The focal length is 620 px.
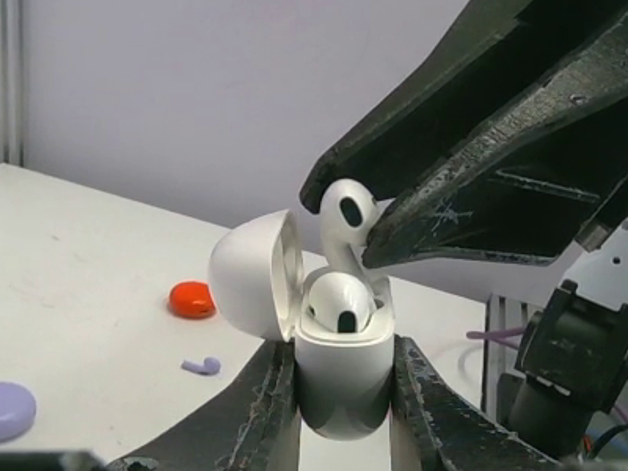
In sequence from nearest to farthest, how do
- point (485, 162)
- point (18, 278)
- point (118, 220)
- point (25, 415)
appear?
point (485, 162) → point (25, 415) → point (18, 278) → point (118, 220)

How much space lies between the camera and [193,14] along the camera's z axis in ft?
2.654

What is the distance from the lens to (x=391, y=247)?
5.24 inches

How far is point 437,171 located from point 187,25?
2.471 ft

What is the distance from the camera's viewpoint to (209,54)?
81.9cm

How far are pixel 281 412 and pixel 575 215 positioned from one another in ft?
0.366

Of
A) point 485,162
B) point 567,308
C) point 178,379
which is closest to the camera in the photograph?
point 485,162

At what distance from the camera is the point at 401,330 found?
671 millimetres

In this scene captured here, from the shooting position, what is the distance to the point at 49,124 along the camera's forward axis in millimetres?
916

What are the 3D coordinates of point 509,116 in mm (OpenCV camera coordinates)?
(43, -26, 136)

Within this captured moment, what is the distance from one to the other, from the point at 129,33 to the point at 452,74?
30.86 inches

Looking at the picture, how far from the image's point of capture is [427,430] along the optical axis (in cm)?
8.5

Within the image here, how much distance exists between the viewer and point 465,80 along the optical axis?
0.478 ft

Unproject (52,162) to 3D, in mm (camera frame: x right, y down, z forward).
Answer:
(-384, -106, 933)

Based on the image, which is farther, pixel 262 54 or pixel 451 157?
pixel 262 54

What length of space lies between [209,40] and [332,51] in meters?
0.162

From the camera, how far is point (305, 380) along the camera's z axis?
12.4 centimetres

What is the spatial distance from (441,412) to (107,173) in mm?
887

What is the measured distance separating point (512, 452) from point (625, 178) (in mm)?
115

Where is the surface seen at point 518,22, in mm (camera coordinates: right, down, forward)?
(48, -50, 146)

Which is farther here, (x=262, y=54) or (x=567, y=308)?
(x=262, y=54)

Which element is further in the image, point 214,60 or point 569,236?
point 214,60

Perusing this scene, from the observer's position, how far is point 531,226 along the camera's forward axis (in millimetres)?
168
